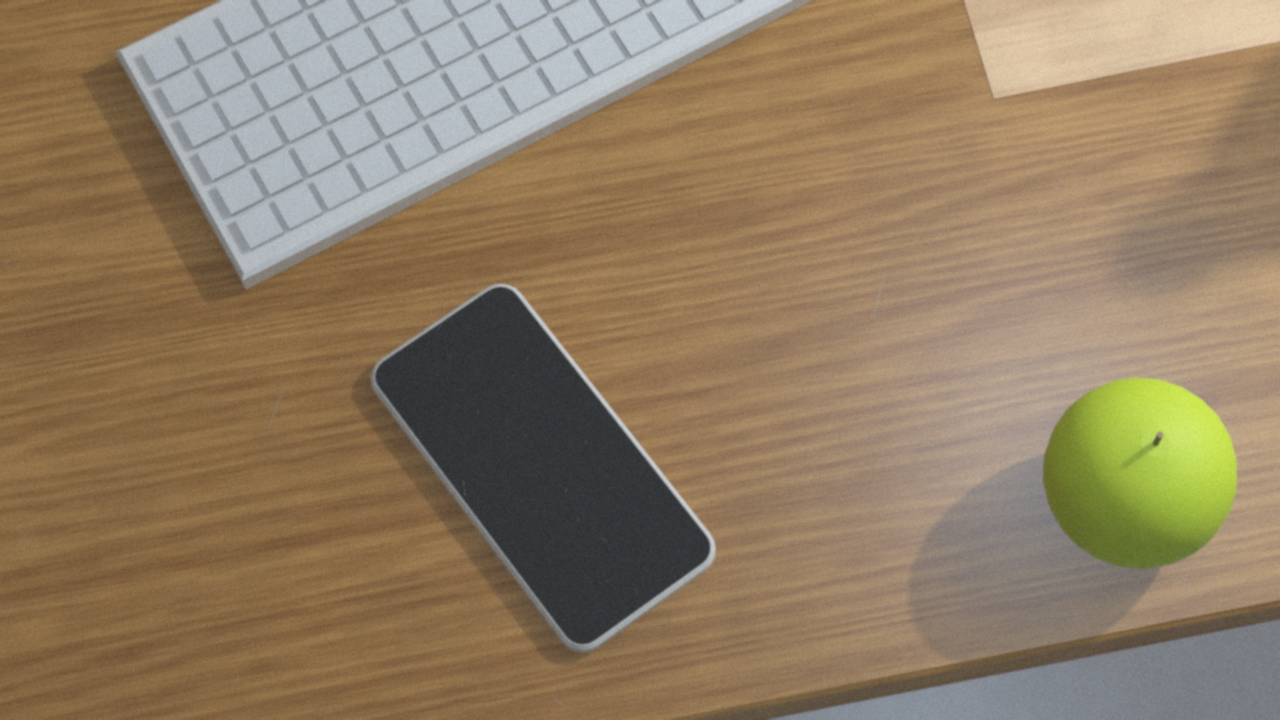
Please, the length of the phone at 543,468 in inches? Number only.
Answer:
6
How wide should I open the fingers to get around the phone at 543,468 in inches? Number only.
Answer:
3
